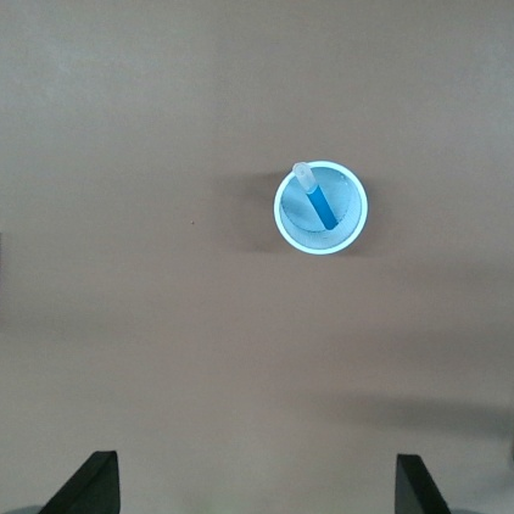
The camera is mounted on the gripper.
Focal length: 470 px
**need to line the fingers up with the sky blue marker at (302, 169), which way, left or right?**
Right

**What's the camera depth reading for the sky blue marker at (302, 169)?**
43 cm

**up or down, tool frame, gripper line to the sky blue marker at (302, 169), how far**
Up 14 cm

